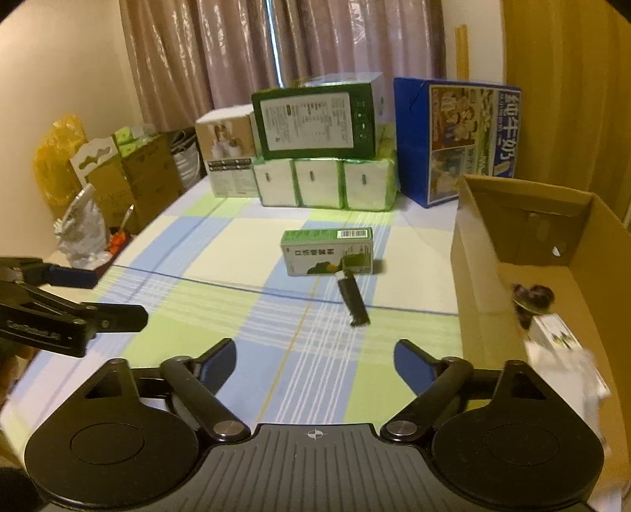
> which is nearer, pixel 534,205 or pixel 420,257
Of pixel 534,205 and pixel 420,257, nearest the camera position is pixel 534,205.
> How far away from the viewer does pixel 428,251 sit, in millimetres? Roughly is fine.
The camera is separated from pixel 428,251 by 412 mm.
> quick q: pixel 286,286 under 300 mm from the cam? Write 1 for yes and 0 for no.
0
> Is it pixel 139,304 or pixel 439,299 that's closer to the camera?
In this photo, of pixel 139,304 and pixel 439,299, the one closer to the camera is pixel 439,299.
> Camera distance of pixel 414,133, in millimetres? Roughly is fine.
In camera coordinates, pixel 414,133 has a depth of 443 mm.
